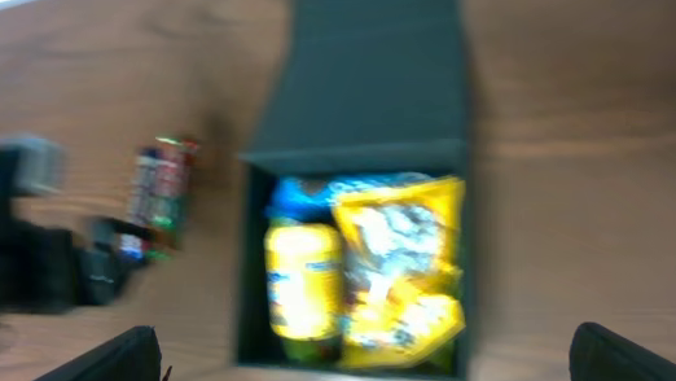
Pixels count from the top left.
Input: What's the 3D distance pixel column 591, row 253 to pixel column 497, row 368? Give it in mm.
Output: About 130 millimetres.
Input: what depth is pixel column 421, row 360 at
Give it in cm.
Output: About 34.0 centimetres.
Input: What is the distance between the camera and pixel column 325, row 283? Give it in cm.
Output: About 36.9 centimetres.
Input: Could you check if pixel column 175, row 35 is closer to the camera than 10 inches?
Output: No.
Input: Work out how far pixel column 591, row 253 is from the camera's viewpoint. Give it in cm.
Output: About 35.3 centimetres.
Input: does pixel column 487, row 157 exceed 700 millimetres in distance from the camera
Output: No.
